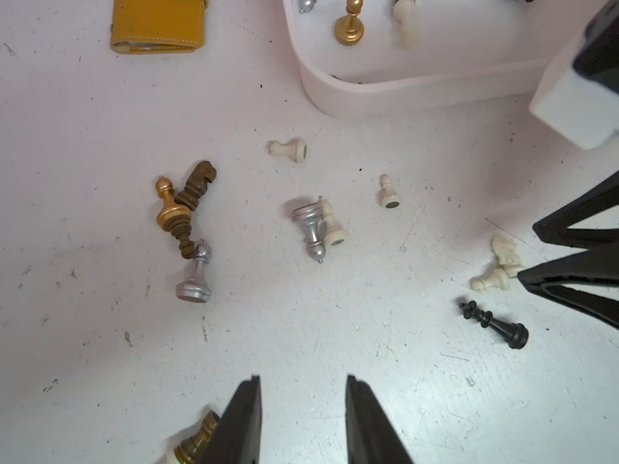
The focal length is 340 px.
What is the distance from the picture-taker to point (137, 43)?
271 mm

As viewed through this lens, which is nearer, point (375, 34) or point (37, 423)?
point (37, 423)

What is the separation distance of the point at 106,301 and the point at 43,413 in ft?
0.260

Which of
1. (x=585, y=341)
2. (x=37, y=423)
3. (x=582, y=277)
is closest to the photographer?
(x=582, y=277)

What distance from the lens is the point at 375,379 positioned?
9.96 inches

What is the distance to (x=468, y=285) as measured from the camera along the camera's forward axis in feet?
0.873

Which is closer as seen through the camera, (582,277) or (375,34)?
(582,277)

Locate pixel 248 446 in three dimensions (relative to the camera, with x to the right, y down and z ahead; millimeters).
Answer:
(-15, 48, 83)

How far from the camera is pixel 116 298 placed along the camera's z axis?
0.252 meters

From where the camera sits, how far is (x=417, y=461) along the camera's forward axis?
0.809 feet

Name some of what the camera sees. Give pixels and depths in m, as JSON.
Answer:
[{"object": "white storage box", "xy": [417, 83], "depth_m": 0.217}]

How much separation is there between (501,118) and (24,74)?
412 mm

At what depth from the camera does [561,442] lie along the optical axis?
253 millimetres

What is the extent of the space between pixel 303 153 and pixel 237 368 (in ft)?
0.529

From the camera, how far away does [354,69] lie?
11.30 inches

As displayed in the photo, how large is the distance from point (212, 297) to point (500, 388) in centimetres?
22.0

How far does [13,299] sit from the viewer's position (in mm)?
248

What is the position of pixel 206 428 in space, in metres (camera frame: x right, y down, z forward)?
(-0.070, 0.123, 0.233)
